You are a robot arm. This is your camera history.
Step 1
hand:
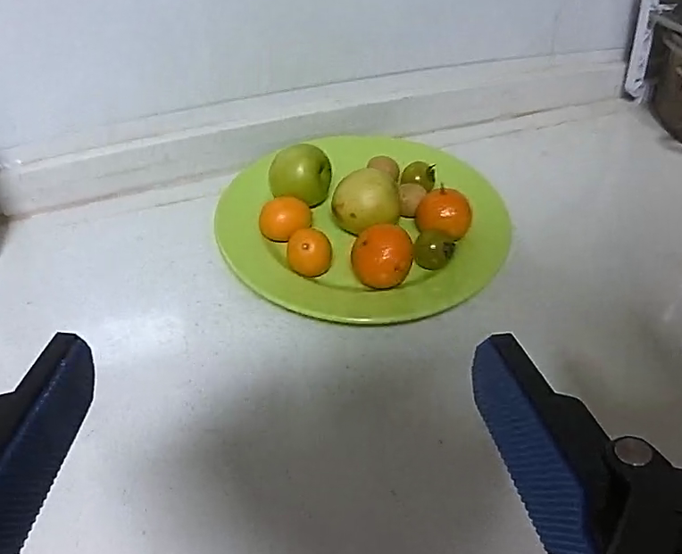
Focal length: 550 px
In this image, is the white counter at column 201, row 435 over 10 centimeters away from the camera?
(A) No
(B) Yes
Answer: (B) Yes
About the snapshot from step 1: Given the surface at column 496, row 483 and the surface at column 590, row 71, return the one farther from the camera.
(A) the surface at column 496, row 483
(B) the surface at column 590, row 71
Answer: (B) the surface at column 590, row 71
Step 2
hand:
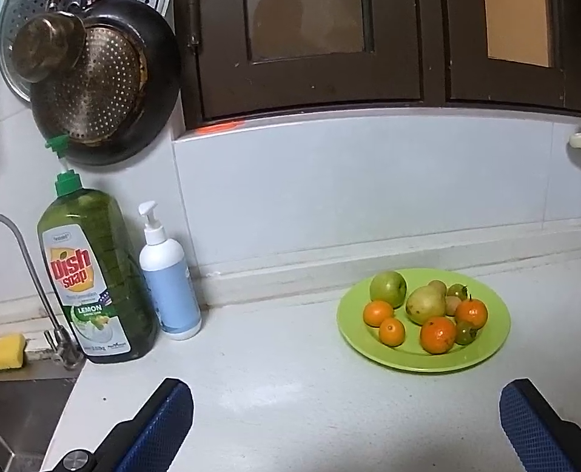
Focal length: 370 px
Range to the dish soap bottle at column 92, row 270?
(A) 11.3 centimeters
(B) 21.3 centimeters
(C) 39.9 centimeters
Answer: (C) 39.9 centimeters
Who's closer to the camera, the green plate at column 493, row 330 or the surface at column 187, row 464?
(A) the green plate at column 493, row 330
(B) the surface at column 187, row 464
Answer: (B) the surface at column 187, row 464
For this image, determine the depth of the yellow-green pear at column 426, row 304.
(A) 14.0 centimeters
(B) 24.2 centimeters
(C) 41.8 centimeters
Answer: (C) 41.8 centimeters
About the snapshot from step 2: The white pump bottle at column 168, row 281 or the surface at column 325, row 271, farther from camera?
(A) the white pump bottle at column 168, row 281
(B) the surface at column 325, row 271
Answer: (B) the surface at column 325, row 271
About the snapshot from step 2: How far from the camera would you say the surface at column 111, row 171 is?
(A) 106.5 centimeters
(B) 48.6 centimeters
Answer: (B) 48.6 centimeters
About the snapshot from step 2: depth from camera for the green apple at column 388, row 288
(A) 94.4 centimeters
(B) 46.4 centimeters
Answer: (B) 46.4 centimeters
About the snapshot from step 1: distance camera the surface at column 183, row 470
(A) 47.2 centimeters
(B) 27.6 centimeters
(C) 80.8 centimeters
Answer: (B) 27.6 centimeters
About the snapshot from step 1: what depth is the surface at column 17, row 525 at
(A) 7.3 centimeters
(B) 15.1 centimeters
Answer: (A) 7.3 centimeters
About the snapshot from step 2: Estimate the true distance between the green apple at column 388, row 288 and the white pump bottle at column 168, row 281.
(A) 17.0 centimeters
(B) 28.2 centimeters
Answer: (B) 28.2 centimeters
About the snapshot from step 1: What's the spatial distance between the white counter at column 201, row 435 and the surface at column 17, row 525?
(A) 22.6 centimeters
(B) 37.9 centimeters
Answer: (A) 22.6 centimeters
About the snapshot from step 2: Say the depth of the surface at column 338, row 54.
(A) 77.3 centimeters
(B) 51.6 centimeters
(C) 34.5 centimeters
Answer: (B) 51.6 centimeters
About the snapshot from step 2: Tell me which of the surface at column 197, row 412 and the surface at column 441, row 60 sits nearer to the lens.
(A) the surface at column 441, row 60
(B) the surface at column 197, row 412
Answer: (B) the surface at column 197, row 412
